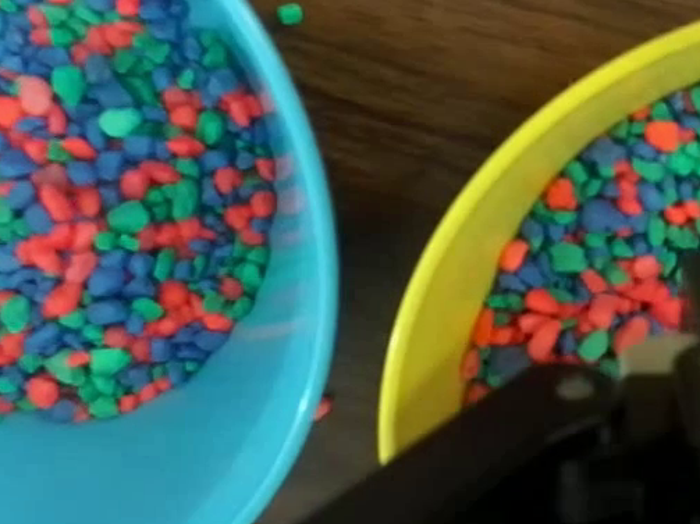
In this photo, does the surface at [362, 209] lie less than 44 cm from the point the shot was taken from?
yes
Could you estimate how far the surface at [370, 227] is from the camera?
approx. 25.6 cm
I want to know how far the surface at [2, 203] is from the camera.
approx. 25.2 cm
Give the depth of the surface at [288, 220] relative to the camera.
approx. 24.5 cm
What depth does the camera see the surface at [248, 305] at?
approx. 25.5 cm
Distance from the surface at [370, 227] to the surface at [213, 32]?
approx. 5.8 cm
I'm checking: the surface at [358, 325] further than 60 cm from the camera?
no
